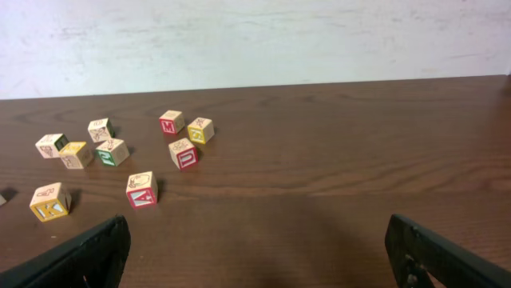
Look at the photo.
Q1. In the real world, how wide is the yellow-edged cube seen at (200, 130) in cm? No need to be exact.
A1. Approximately 4 centimetres.

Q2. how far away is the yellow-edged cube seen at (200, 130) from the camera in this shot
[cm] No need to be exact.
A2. Approximately 42 centimetres.

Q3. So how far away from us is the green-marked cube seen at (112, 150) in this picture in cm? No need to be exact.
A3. Approximately 38 centimetres.

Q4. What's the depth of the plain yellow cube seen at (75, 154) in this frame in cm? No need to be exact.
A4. Approximately 38 centimetres.

